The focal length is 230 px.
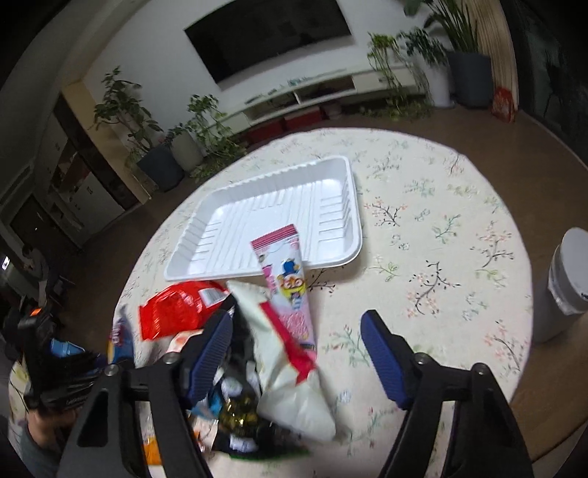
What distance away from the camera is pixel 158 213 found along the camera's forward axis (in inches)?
79.95

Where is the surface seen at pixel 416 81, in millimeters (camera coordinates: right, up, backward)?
(1016, 1446, -1256)

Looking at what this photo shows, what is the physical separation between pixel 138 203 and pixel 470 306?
3.43 m

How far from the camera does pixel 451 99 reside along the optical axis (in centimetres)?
131.8

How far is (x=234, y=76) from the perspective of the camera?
62.47 inches

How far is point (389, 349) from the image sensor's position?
7.7 cm

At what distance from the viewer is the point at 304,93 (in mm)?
1622

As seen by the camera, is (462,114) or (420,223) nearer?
(420,223)

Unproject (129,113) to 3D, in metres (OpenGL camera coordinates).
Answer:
(-1.787, 1.528, -1.569)

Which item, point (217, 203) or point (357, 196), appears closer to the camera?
point (357, 196)

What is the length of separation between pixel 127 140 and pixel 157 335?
9.211 feet

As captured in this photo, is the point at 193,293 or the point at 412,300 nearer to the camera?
the point at 412,300

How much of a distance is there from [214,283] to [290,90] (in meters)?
1.91

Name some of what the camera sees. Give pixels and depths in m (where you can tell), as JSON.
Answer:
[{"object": "red bag", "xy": [176, 313], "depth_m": 0.215}, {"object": "white-and-red bag", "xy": [294, 382]}, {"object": "pink packet", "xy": [290, 279], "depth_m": 0.188}]

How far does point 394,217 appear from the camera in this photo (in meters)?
0.24

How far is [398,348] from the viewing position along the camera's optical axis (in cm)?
7.7

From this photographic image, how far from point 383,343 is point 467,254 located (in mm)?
164

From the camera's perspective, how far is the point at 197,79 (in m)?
1.55
